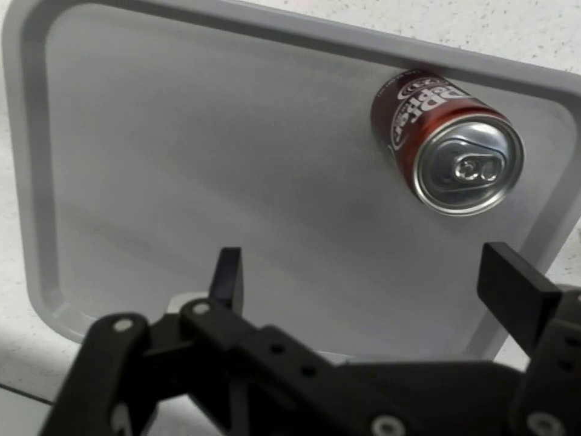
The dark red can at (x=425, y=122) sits 219 millimetres from the camera.
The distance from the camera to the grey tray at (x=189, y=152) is 321 millimetres.
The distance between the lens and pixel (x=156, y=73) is 293 millimetres.
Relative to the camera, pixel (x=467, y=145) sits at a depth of 213 millimetres.
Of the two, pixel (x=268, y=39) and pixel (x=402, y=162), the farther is pixel (x=268, y=39).
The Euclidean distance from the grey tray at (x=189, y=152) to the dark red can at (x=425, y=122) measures 173 millimetres.
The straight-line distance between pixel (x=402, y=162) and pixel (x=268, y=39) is 123 millimetres.
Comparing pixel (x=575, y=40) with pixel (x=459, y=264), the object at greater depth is pixel (x=459, y=264).
